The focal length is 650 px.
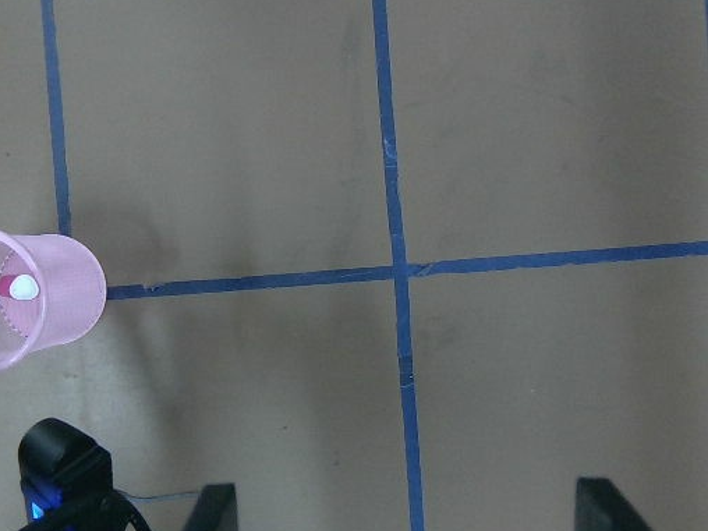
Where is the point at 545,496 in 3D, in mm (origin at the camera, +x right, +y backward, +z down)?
(143, -481, 172)

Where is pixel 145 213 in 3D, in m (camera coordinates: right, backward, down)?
(-0.155, -0.483, -0.038)

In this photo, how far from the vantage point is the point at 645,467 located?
18.82 inches

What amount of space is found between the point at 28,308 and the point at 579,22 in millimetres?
454

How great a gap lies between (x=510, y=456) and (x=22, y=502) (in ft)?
1.218

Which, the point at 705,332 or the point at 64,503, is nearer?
the point at 64,503

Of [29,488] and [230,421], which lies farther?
[230,421]

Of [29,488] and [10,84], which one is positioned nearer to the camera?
[29,488]

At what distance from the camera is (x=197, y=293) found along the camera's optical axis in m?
0.484

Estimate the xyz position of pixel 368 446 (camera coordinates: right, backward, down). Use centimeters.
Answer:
(1.1, -48.3, 13.5)

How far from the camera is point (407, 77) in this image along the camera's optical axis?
47.5cm

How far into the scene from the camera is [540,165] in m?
0.474

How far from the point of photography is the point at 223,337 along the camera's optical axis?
484mm

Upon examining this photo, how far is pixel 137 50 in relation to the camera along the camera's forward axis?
480mm

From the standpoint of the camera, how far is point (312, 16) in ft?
1.560

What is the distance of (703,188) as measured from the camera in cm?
47.1

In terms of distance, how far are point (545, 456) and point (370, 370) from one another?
0.476ft

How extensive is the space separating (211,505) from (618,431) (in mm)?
415

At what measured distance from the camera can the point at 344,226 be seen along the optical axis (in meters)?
0.479

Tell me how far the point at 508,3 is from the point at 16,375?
1.503ft

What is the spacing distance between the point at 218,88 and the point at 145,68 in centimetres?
5.6
